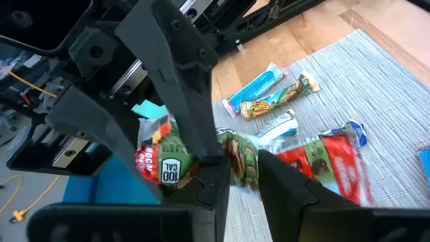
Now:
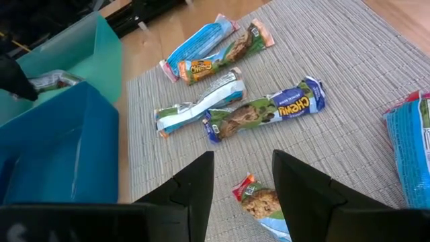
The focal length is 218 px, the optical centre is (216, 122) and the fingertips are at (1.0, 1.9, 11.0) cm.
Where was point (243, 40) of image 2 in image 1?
[295, 88]
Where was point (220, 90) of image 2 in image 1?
[279, 127]
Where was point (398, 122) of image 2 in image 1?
[428, 159]
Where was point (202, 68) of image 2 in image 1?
[260, 108]
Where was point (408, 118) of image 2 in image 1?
out of view
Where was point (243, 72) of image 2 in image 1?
[295, 112]
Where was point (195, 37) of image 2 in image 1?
[253, 83]
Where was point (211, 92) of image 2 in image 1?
[272, 129]
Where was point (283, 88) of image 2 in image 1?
[329, 126]
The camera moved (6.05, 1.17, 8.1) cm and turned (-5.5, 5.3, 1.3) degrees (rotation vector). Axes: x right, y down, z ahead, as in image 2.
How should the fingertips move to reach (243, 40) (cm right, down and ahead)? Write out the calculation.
Match in image 1: (295, 88)
Lens distortion: small
With the camera's turn undone = (295, 88) rotated by (5.5, -5.3, -1.3) degrees = (273, 66)
Parallax in x = 273 − 243 = 30 px
Pixels from centre = 273 − 216 = 57 px
Depth = (focal length × move right − pixels from centre × move ahead) / parallax = (218 × 6.05 − 57 × 8.1) / 30 = (1318.9 − 461.7) / 30 = 857.2 / 30 = 28.6 cm
Right of the camera = (x − centre x) × depth / focal length = (243 − 216) × 28.6 / 218 = 3.5 cm
Down from the camera = (y − centre y) × depth / focal length = (40 − 122) × 28.6 / 218 = -10.8 cm
Offset = (right, down, depth) − fingertips = (3.5, -10.8, 28.6) − (1.0, 1.9, 11.0) = (2.5, -12.7, 17.6) cm
Would the fingertips close on that exact spot? no
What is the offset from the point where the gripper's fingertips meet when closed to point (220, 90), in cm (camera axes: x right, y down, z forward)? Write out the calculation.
Match in image 1: (279, 127)
Lens distortion: small
With the camera's turn undone = (279, 127) rotated by (5.5, -5.3, -1.3) degrees = (258, 105)
Parallax in x = 258 − 220 = 38 px
Pixels from centre = 258 − 216 = 42 px
Depth = (focal length × move right − pixels from centre × move ahead) / parallax = (218 × 6.05 − 42 × 8.1) / 38 = (1318.9 − 340.2) / 38 = 978.7 / 38 = 25.8 cm
Right of the camera = (x − centre x) × depth / focal length = (220 − 216) × 25.8 / 218 = 0.5 cm
Down from the camera = (y − centre y) × depth / focal length = (90 − 122) × 25.8 / 218 = -3.8 cm
Offset = (right, down, depth) − fingertips = (0.5, -3.8, 25.8) − (1.0, 1.9, 11.0) = (-0.5, -5.7, 14.8) cm
Would the fingertips close on that exact spot? no
